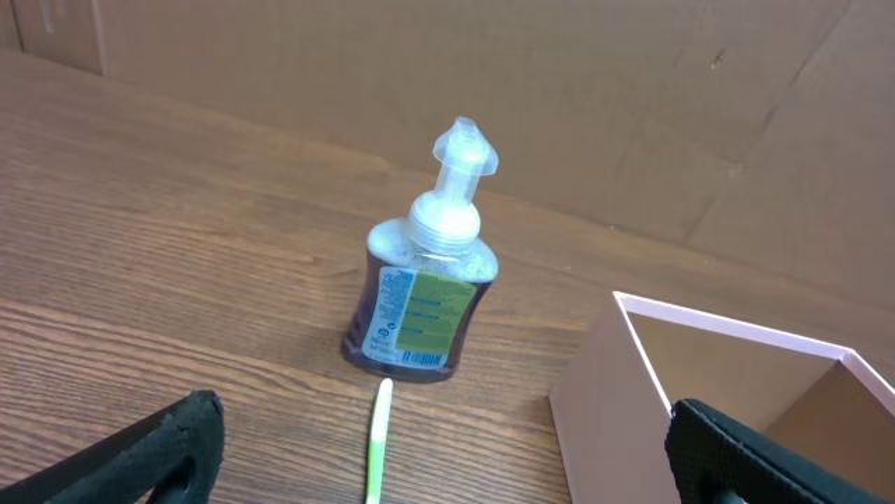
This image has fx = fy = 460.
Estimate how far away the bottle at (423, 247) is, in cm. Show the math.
Actual size ≈ 7.5 cm
Endpoints: (376, 227), (493, 277)
Size in pixels = sqrt((493 - 376)^2 + (277 - 227)^2) = 127 px
Distance from the camera = focal length * actual size / size in pixels = 460 * 7.5 / 127 = 27.2 cm
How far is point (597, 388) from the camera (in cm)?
26.3
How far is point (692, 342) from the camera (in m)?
0.30
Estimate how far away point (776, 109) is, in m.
0.54
